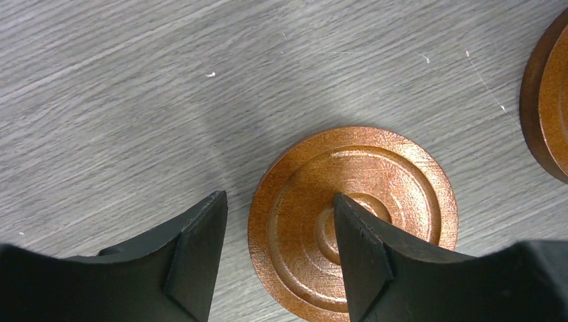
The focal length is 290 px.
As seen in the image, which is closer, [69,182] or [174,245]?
[174,245]

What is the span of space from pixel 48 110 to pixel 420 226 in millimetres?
199

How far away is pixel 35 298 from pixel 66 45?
0.470 feet

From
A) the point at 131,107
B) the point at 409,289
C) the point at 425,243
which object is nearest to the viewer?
the point at 409,289

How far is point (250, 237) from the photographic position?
15.0cm

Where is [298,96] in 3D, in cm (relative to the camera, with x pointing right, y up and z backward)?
(0.7, 3.3, -14.6)

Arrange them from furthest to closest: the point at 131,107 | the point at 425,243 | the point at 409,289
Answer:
1. the point at 131,107
2. the point at 425,243
3. the point at 409,289

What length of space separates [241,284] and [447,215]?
0.386 feet

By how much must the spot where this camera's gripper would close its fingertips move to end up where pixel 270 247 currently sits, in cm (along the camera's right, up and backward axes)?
(-0.4, -2.7, -0.2)

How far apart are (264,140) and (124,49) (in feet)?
0.265

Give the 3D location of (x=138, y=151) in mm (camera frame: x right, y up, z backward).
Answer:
(-75, 6, -148)

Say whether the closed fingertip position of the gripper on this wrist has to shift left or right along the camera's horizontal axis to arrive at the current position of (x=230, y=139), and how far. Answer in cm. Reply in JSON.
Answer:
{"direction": "left", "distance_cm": 2.5}

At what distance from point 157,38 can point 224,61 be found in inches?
1.33

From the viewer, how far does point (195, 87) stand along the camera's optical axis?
0.144 metres

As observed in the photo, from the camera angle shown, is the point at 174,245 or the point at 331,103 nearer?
the point at 174,245

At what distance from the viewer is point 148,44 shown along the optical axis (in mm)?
139

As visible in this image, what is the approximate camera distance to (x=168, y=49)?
140 millimetres

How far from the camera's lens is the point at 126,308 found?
0.059 metres

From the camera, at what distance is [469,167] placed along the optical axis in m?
0.155

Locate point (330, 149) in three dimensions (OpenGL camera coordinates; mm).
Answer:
(23, 6, -145)

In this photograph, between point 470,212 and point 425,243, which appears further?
point 470,212

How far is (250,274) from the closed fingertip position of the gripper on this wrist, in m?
0.049

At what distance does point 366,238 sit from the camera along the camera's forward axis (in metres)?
0.091

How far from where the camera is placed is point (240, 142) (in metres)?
0.149

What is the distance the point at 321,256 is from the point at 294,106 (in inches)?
3.15

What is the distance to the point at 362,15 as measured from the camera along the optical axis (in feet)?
0.461

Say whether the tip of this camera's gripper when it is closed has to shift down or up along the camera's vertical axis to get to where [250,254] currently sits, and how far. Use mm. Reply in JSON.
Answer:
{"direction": "down", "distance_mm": 30}
